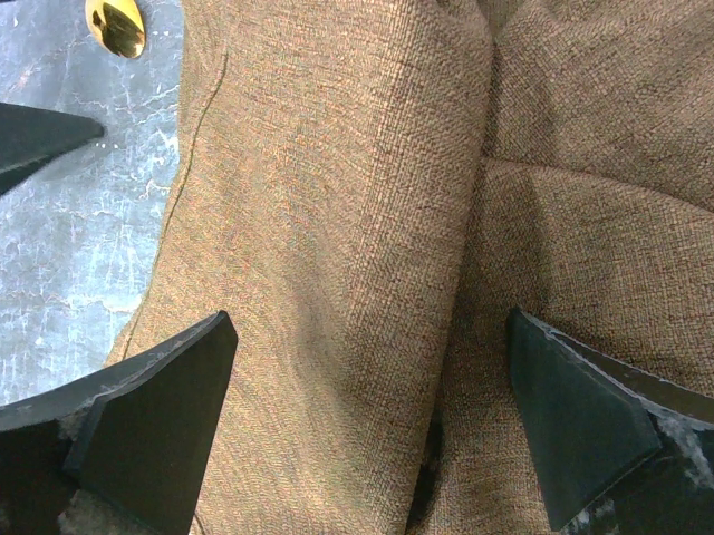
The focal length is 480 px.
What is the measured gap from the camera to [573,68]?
14.3 centimetres

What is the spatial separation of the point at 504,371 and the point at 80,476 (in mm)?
108

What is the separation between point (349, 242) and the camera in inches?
4.94

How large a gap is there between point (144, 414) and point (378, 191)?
0.07 meters

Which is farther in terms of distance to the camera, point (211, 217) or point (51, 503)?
point (211, 217)

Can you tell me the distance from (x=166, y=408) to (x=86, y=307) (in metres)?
0.22

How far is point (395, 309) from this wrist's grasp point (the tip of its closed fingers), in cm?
2.9

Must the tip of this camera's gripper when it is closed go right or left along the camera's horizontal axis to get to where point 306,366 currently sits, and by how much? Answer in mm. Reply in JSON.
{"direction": "left", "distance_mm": 21}

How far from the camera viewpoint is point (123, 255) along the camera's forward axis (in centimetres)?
27.1

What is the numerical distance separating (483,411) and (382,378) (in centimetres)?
3.5

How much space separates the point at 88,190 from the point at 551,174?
27.2cm

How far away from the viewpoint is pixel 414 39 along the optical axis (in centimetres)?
10.5

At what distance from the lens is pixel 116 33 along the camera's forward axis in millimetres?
287

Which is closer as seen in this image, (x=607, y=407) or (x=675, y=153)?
(x=607, y=407)

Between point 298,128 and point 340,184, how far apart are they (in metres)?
0.02

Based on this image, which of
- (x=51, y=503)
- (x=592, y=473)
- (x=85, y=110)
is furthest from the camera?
(x=85, y=110)

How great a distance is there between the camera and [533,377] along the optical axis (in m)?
0.12

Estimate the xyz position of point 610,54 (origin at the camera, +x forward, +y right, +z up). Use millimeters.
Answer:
(138, 75, 63)

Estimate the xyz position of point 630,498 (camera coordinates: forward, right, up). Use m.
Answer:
(0.076, 0.045, -0.038)

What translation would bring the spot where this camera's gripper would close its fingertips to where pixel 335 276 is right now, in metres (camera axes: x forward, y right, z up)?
(-0.017, -0.010, 0.015)

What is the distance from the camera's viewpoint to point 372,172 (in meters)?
0.12

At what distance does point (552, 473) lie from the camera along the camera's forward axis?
0.362 ft

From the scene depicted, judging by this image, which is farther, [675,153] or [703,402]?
[675,153]

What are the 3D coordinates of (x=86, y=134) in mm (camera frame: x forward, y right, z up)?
(289, -159, 79)

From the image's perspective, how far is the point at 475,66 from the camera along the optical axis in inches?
4.53

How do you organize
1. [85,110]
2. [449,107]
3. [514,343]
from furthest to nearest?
[85,110]
[514,343]
[449,107]

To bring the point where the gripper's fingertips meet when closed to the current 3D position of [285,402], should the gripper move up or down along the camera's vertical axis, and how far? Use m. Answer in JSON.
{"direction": "down", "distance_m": 0.037}
